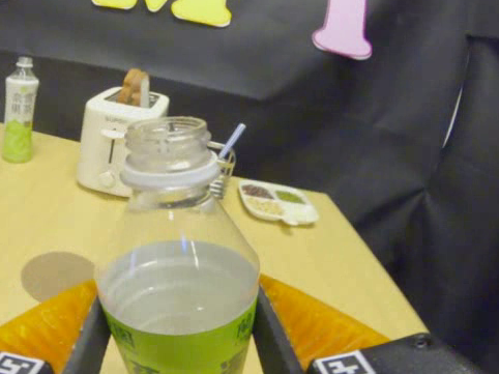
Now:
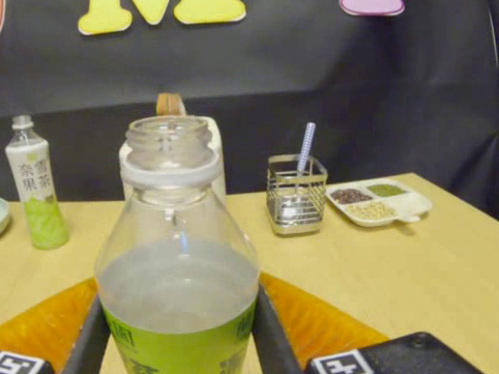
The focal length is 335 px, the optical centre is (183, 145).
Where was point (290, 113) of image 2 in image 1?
[234, 113]
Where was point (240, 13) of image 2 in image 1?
[225, 21]
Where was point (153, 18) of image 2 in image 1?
[153, 6]
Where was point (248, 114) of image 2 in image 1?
[200, 103]
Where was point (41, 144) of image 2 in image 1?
[34, 82]
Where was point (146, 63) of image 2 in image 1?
[135, 41]
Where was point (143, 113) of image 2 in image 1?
[117, 80]
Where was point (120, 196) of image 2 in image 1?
[79, 138]
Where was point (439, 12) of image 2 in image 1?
[410, 68]
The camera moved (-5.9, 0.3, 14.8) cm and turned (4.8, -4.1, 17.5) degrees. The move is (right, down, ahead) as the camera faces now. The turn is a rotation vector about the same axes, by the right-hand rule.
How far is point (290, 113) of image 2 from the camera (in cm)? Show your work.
Match in image 1: (234, 113)
Lens distortion: too large to triangulate
Depth by eye ≈ 64.3 cm
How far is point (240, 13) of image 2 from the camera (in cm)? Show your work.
Match in image 1: (225, 21)
Lens distortion: too large to triangulate
Depth by eye ≈ 60.9 cm
